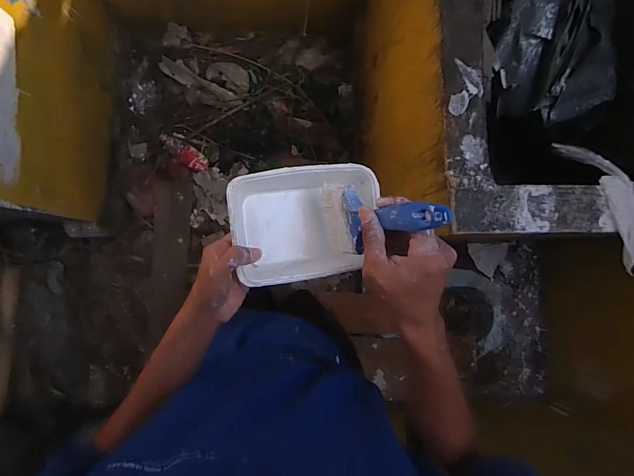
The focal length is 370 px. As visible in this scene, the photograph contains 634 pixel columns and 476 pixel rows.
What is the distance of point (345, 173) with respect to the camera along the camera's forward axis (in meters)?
0.434

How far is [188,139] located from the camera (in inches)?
54.10

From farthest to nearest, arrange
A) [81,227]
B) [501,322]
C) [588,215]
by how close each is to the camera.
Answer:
[501,322] → [81,227] → [588,215]

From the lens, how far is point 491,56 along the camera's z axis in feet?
2.864

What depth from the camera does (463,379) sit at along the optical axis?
149.0 centimetres

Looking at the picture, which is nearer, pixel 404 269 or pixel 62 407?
pixel 404 269

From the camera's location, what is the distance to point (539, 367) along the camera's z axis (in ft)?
4.943

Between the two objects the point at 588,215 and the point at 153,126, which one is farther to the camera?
the point at 153,126

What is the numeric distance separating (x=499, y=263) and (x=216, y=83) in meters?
1.298

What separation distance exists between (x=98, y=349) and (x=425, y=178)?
1290mm

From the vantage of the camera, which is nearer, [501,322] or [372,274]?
[372,274]

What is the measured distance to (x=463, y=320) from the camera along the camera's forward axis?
1.482 meters

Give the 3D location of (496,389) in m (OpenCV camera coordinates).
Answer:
(0.728, 0.612, 1.496)

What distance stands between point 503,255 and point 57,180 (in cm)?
152.4

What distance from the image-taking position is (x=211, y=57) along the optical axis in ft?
4.660

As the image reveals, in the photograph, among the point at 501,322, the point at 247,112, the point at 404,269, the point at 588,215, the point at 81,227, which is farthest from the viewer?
the point at 501,322

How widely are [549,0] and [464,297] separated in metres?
1.008

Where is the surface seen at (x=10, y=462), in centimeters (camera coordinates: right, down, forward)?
(-115.3, 84.4, 138.8)

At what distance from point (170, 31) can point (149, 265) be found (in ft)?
2.870

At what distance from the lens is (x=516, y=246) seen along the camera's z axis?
1480mm

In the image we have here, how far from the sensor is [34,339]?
4.644 feet

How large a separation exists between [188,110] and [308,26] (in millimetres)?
557

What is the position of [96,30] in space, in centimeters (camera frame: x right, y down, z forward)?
(-71.8, -67.4, 119.9)
